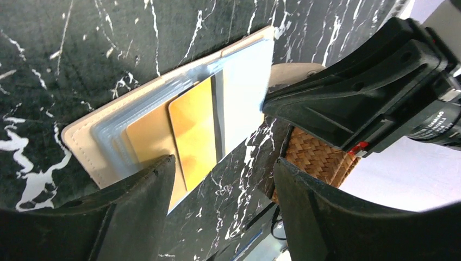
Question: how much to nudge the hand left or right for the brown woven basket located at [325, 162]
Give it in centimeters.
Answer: Right 13.9 cm

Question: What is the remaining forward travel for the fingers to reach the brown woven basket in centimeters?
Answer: 9.1 cm

